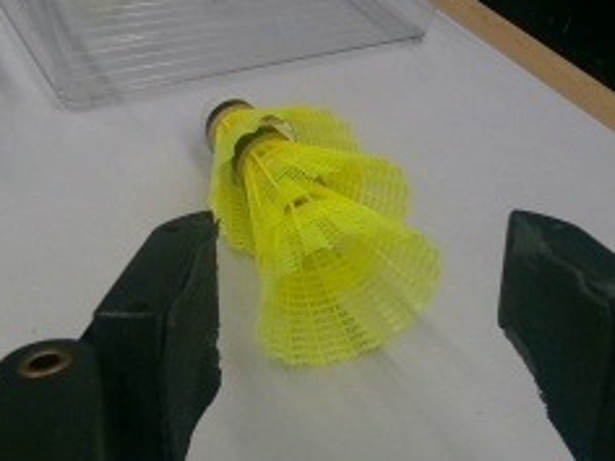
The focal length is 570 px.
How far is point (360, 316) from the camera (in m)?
0.215
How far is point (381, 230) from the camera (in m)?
0.186
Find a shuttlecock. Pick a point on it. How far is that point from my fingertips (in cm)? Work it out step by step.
Where the fingertips would meet: pixel (356, 249), depth ≈ 11.2 cm
Shuttlecock: pixel (306, 196), depth ≈ 19.6 cm
Forward = object depth - fingertip depth = 19.6 - 11.2 = 8.4 cm
Right of the fingertips ≈ -1.1 cm
Down from the fingertips ≈ -1.3 cm
Distance = √(forward² + right² + down²) = √(8.4² + (-1.1)² + (-1.3)²) = 8.6 cm
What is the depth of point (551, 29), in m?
1.564
